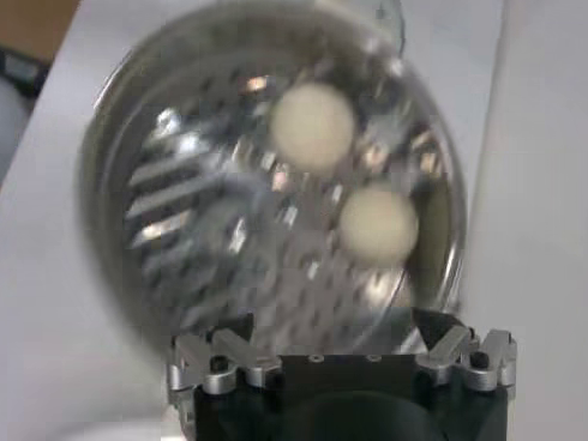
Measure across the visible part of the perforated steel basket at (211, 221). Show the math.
True size ≈ 29.2 cm
Opposite edges: (82, 164), (462, 189)
Apparent size = sqrt((462 - 82)^2 + (189 - 164)^2) = 381 px
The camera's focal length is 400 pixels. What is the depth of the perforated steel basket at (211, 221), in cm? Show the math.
Depth = focal length * true size / apparent size = 400 * 29.2 / 381 = 30.7 cm
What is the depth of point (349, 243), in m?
0.359
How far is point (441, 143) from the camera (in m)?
0.351
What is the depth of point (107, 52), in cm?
45.5
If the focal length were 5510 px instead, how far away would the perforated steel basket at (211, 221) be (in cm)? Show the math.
Depth = focal length * true size / apparent size = 5510 * 29.2 / 381 = 422.3 cm
